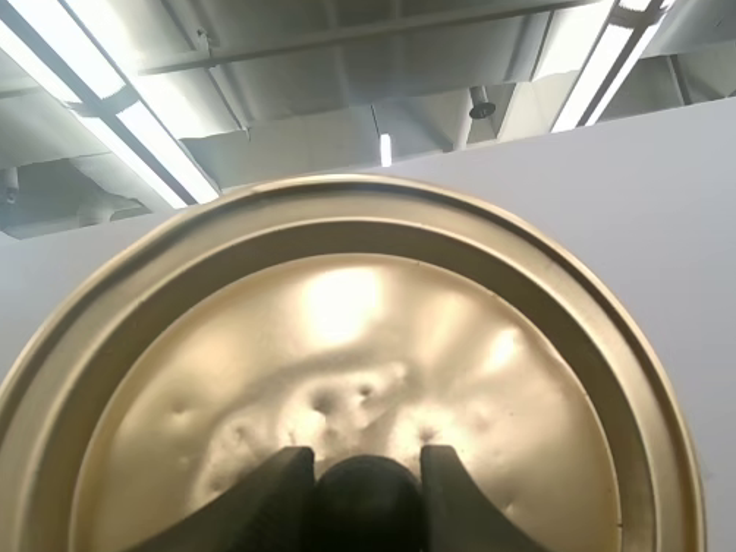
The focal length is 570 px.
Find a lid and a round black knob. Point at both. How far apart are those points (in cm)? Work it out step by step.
Lid: at (342, 316), depth ≈ 14.9 cm
Round black knob: at (365, 513), depth ≈ 11.7 cm
Offset in the image plane ≈ 4.2 cm
Depth offset = 14.9 - 11.7 = 3.2 cm
Straight-line distance = sqrt(offset in the image plane^2 + depth offset^2) = sqrt(4.2^2 + 3.2^2) = 5.3 cm
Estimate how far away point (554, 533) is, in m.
0.14
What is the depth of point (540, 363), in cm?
15.1
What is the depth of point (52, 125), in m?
2.47
